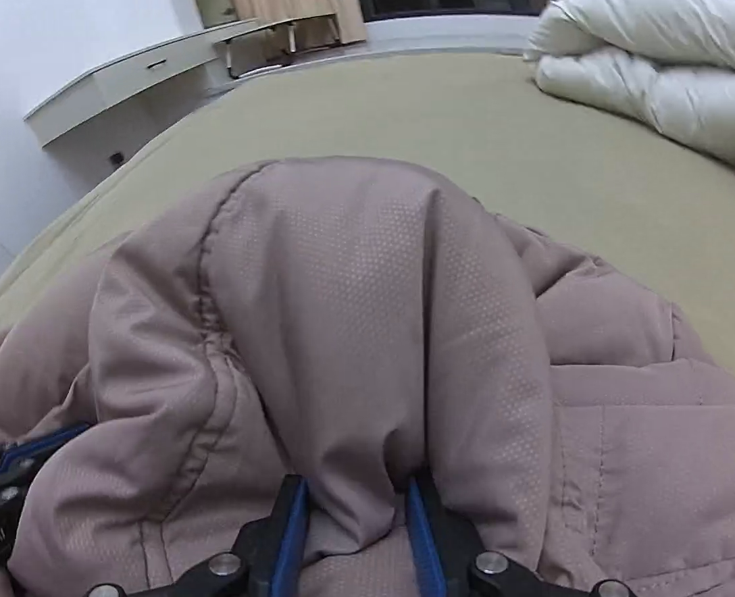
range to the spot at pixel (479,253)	10.0cm
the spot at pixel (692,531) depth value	8.1cm
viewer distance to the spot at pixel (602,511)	9.5cm
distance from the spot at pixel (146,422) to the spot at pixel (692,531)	16.4cm
